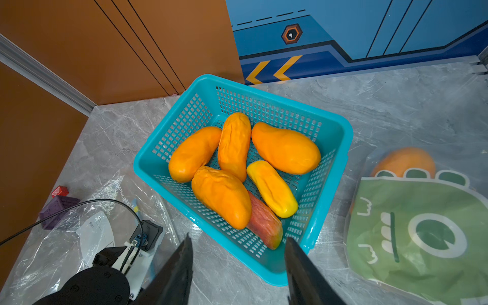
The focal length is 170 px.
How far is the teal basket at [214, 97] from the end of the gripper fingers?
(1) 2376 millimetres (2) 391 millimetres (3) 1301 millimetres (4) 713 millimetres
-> (2) 391 millimetres
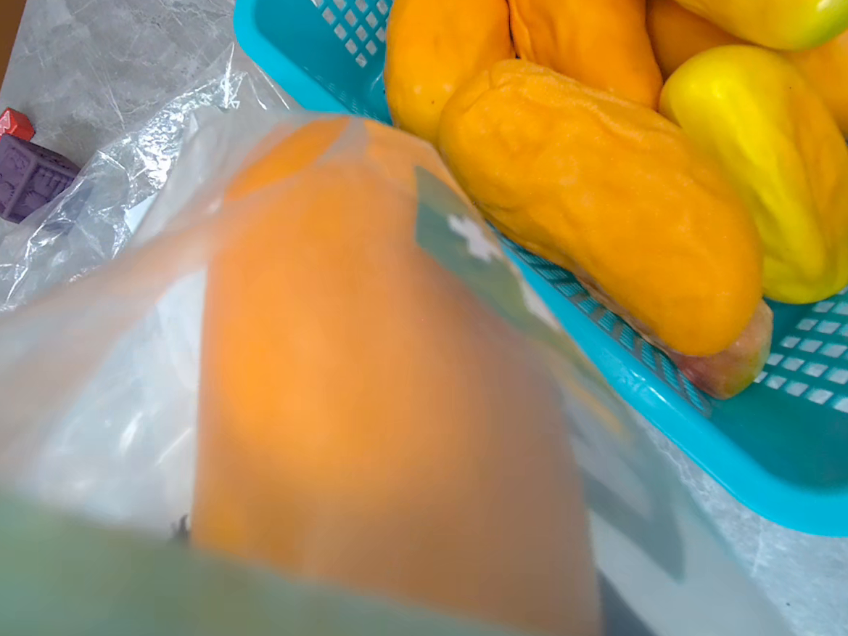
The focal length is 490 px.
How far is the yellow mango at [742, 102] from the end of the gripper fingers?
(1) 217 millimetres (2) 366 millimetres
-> (1) 217 millimetres
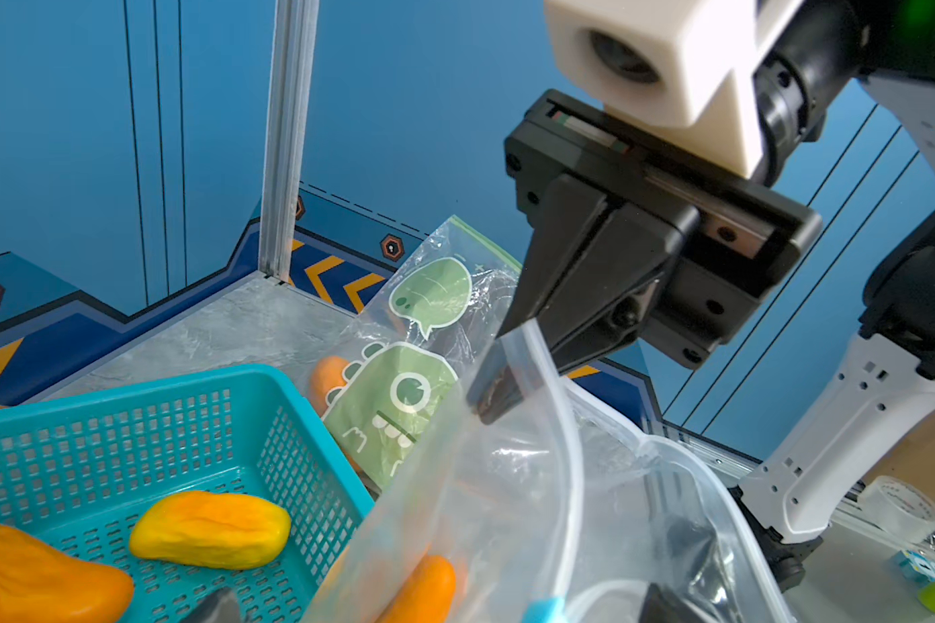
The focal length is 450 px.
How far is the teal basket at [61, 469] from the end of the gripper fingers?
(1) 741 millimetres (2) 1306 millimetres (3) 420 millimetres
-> (3) 420 millimetres
